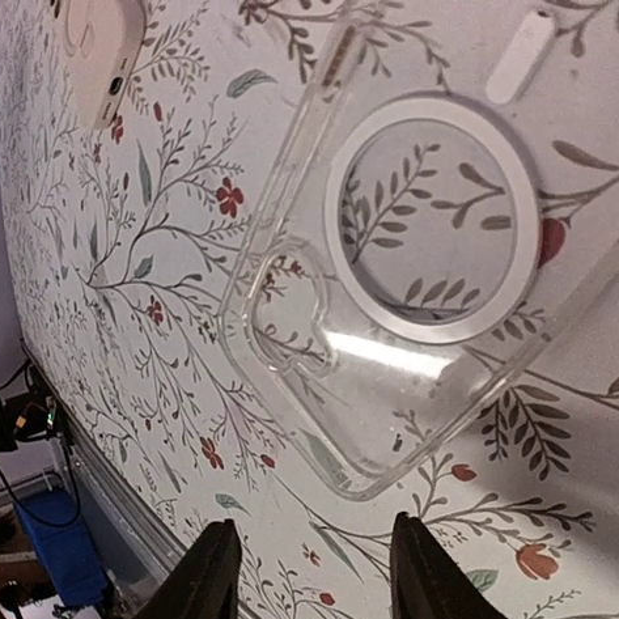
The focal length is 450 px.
For the gripper to line up with the case near [410, 262], what vertical move in the gripper's frame is needed?
A: 2.1 inches up
B: 2.1 inches down
Answer:
A
What's the approach-axis offset to the case near [410, 262] from the fingertips?
A: 1.3 inches
B: 2.5 inches
Answer:
A
Please say if the case near [410, 262] is on the left or right of the tool.
A: right
B: left
Answer:
A
